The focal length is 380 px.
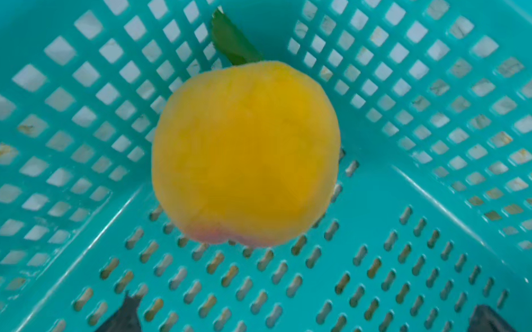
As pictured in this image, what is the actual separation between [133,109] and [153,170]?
0.036 meters

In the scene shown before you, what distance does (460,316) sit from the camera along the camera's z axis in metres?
0.199

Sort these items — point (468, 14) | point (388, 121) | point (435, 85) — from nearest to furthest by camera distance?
point (468, 14) → point (435, 85) → point (388, 121)

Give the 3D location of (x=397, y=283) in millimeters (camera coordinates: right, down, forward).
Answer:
(69, 56, 199)

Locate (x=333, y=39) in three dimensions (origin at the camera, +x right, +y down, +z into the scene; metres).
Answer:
(0.033, -0.057, 0.173)

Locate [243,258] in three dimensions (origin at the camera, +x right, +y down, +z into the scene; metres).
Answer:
(-0.009, 0.041, 0.197)

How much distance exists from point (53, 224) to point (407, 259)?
0.168 metres

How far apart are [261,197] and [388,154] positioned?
0.319ft

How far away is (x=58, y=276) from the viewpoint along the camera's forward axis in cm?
19.0

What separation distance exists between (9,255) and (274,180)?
0.109m

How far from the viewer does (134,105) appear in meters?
0.167

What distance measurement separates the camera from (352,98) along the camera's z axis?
0.194 metres

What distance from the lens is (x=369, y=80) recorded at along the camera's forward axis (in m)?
0.179

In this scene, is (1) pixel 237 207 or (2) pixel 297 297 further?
(2) pixel 297 297

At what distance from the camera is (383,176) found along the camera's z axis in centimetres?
20.8

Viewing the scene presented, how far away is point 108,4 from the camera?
0.435 ft

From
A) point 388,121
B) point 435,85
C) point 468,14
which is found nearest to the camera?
point 468,14

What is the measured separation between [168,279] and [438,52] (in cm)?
15.7

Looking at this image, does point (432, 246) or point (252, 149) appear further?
point (432, 246)

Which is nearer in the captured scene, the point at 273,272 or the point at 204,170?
the point at 204,170

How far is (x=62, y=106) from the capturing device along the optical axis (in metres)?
0.145

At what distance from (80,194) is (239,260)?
3.07 inches

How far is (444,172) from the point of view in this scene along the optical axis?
188mm
